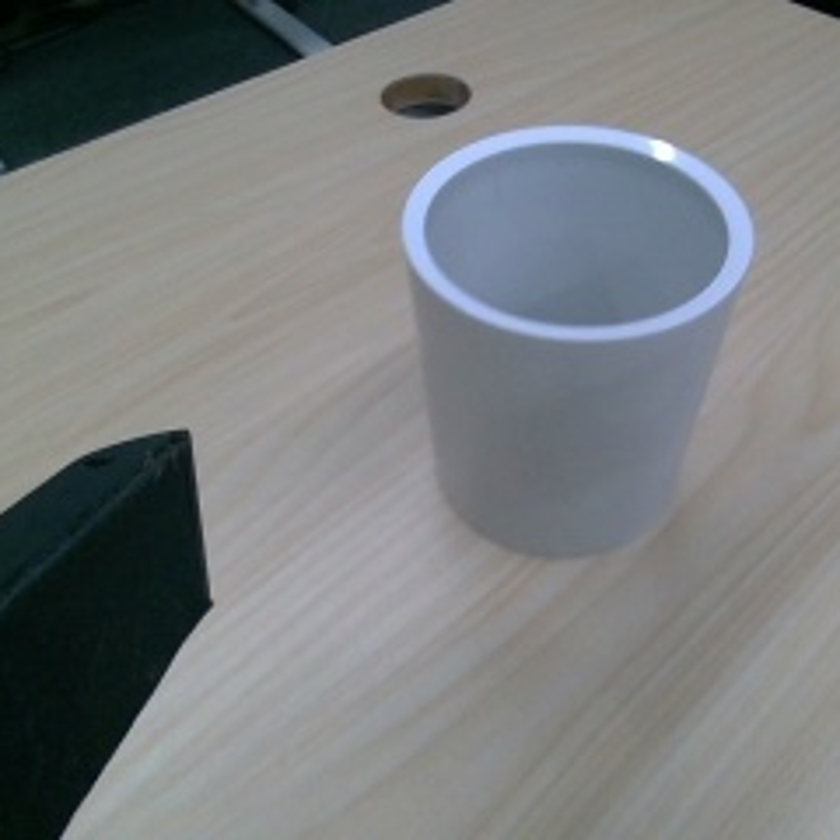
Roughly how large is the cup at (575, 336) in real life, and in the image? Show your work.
Actual span ≈ 12.4 cm
Edge pixels: (575, 127), (575, 554)
Span in the image = 554 - 127 = 427 px
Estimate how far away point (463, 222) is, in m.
0.214
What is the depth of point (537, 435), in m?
0.191
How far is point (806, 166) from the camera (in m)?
0.373
